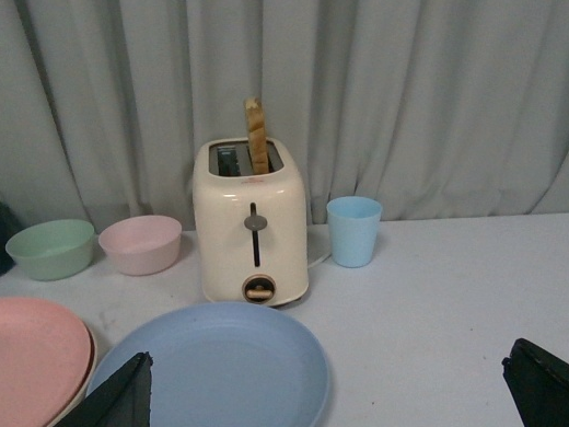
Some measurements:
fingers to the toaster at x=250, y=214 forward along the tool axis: 0.359 meters
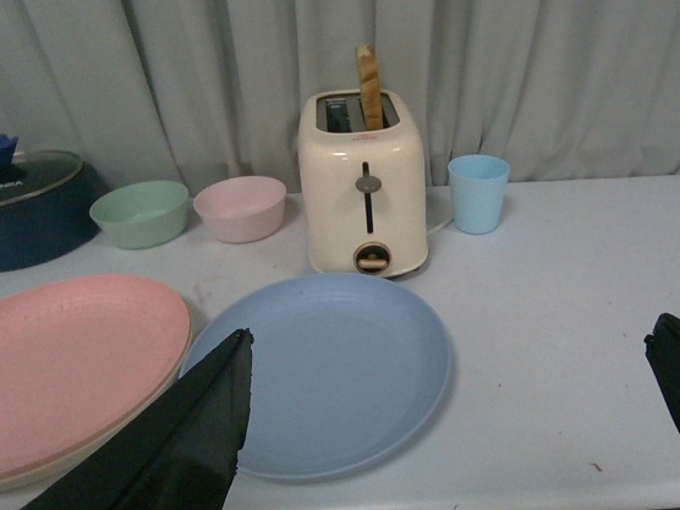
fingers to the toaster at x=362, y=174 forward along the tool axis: 0.360 meters
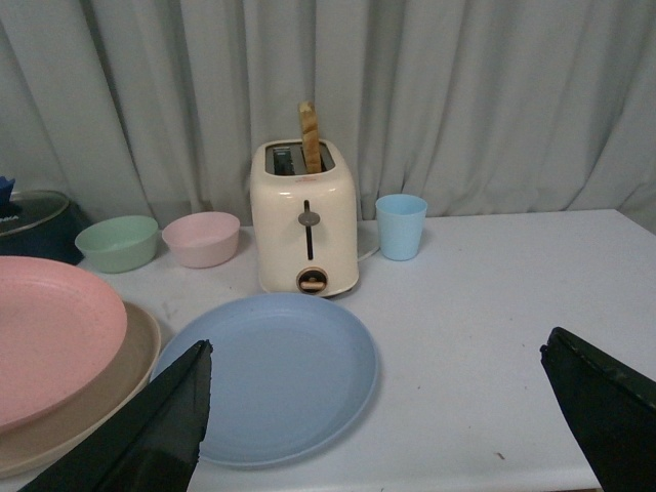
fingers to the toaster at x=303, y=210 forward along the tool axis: 0.359 meters
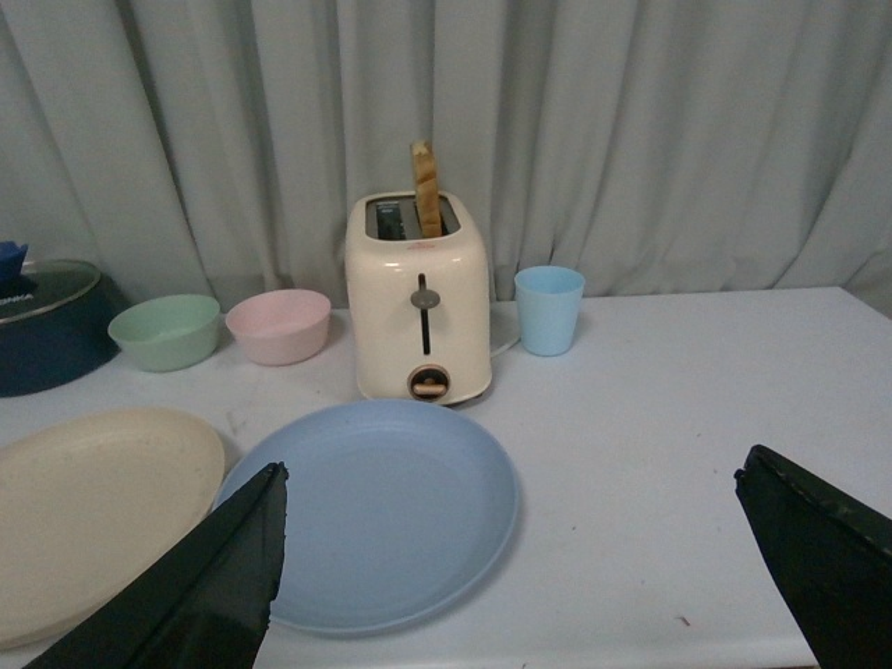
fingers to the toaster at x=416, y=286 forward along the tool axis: 0.360 meters
